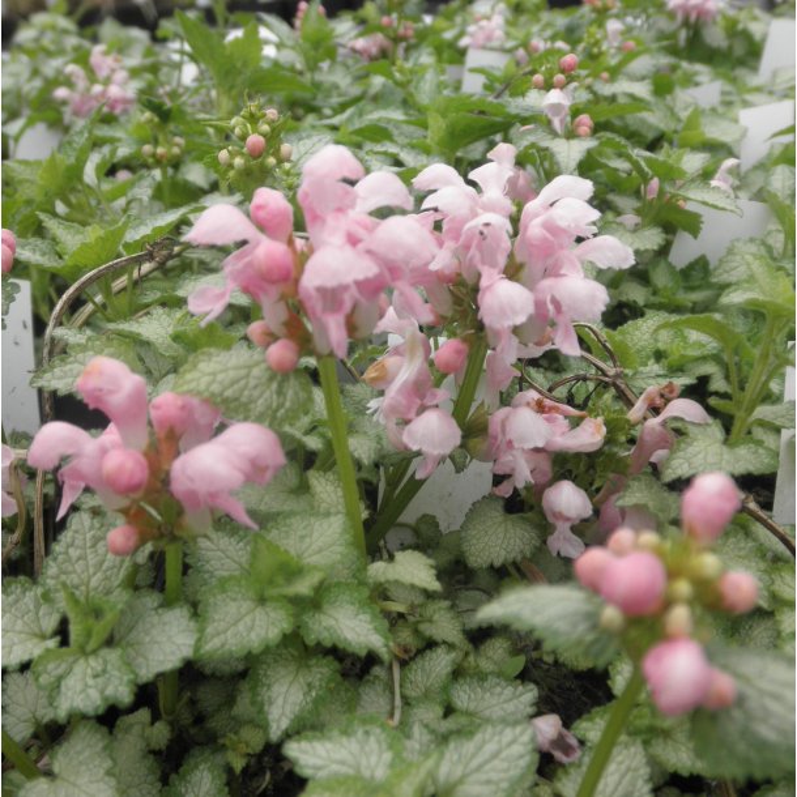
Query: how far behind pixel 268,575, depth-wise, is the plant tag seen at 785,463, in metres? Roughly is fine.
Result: The plant tag seen at 785,463 sits 0.04 metres further back.
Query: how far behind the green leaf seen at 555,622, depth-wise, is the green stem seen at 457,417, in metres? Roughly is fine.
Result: The green stem seen at 457,417 sits 0.08 metres further back.
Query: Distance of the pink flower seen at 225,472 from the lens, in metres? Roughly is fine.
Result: I'd say 0.23 metres.
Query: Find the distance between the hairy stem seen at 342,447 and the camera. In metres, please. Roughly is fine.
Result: Looks like 0.26 metres.
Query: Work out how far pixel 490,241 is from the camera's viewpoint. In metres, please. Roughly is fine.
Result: Around 0.26 metres.
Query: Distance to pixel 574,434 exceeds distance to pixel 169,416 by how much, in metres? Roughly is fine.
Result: Depth difference is 0.04 metres.
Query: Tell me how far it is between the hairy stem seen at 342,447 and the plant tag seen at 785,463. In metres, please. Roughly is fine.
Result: My estimate is 0.10 metres.
